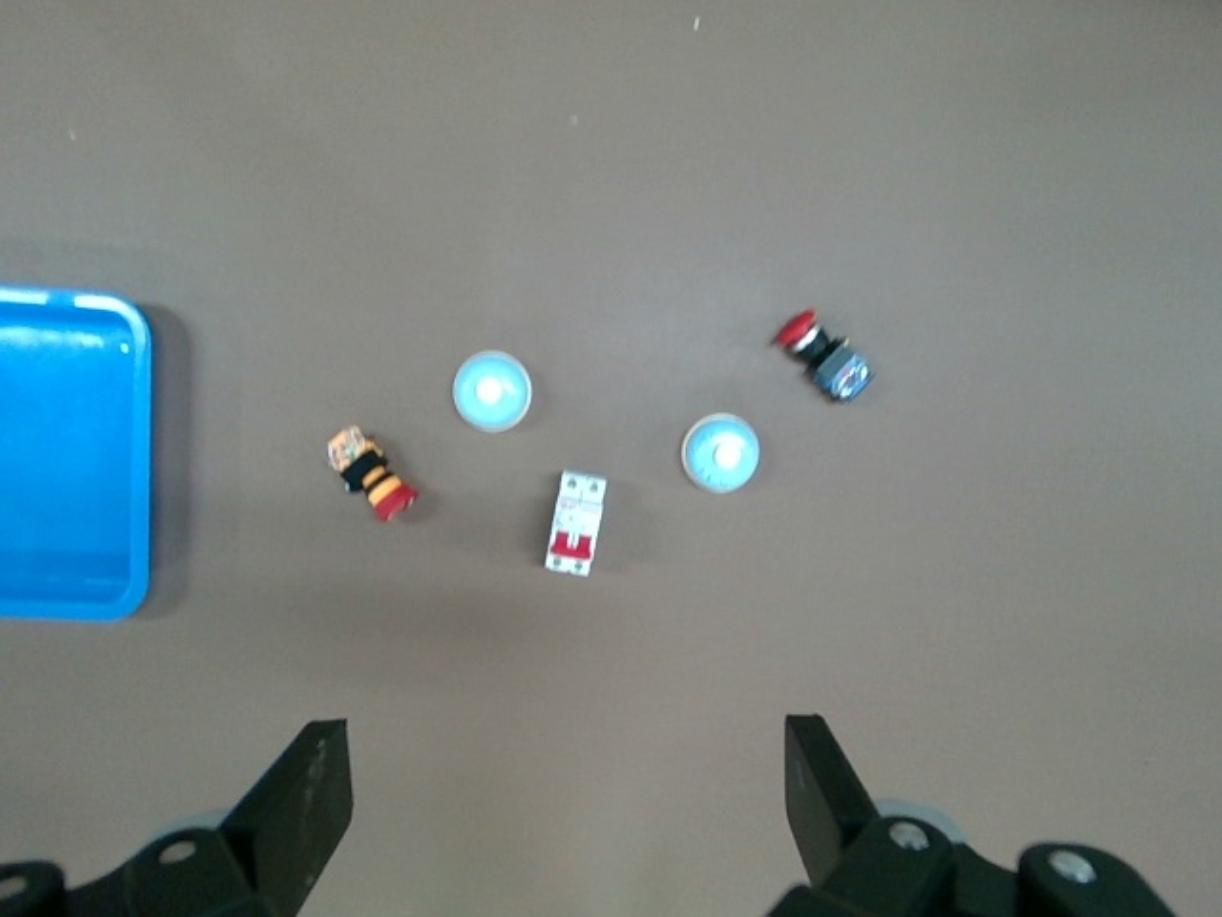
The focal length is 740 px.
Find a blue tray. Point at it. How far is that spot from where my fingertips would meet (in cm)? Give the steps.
Where the fingertips would meet: at (566, 730), depth ≈ 16.4 cm
Blue tray: at (73, 348), depth ≈ 60.2 cm
Forward = object depth - fingertip depth = 60.2 - 16.4 = 43.8 cm
Right of the fingertips ≈ -43.5 cm
Down from the fingertips ≈ -15.3 cm
Distance = √(forward² + right² + down²) = √(43.8² + (-43.5)² + (-15.3)²) = 63.6 cm
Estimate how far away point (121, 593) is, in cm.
59.7
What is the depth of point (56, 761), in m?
0.634
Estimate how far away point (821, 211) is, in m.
0.617
